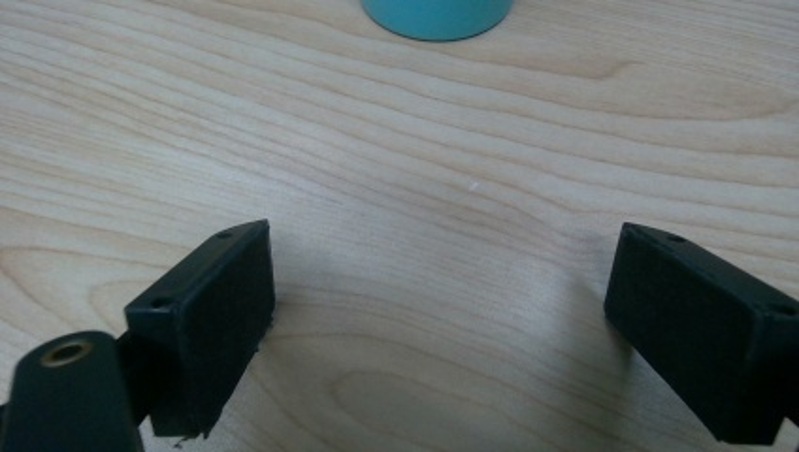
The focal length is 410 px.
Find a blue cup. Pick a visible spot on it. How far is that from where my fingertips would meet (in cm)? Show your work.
Where the fingertips would meet: at (431, 249), depth ~ 11.2 cm
Blue cup: at (423, 19), depth ~ 13.6 cm
Ahead = object depth - fingertip depth = 13.6 - 11.2 = 2.4 cm
Right of the fingertips ~ -0.1 cm
Down from the fingertips ~ -7.5 cm
Total distance = sqrt(ahead**2 + right**2 + down**2) = sqrt(2.4**2 + (-0.1)**2 + (-7.5)**2) = 7.9 cm
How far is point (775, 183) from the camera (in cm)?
11.4
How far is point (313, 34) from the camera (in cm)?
14.6
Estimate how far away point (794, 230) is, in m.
0.107
